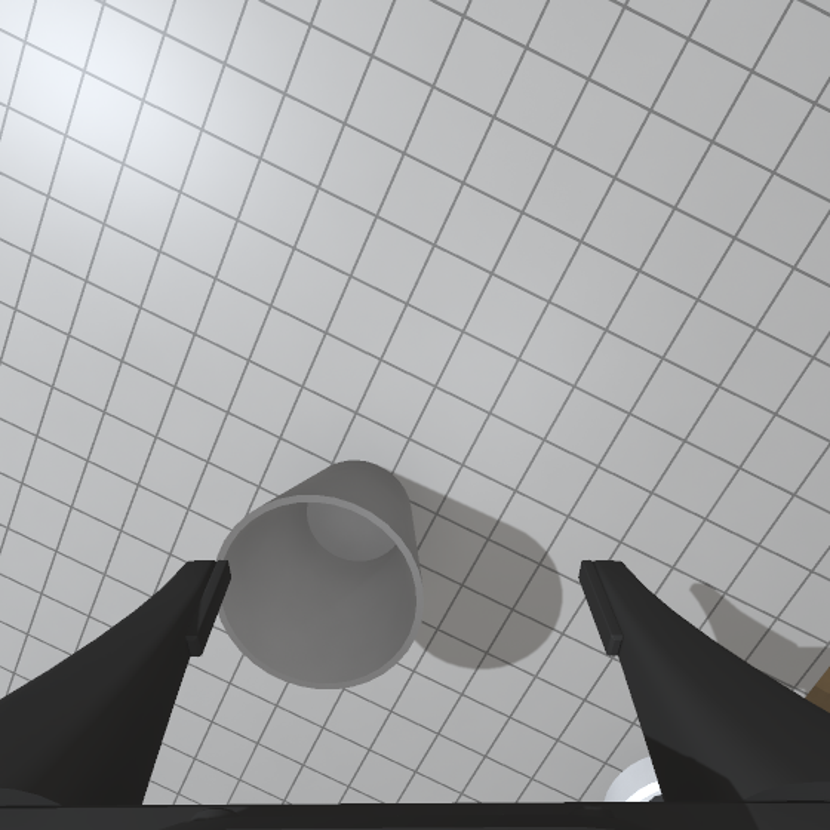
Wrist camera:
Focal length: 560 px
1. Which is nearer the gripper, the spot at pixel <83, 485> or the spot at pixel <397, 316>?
spot at pixel <397, 316>
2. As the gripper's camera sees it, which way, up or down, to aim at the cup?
down
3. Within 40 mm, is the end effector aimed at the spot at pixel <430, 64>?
no
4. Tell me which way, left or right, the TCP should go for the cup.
left
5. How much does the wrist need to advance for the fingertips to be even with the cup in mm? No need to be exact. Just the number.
146
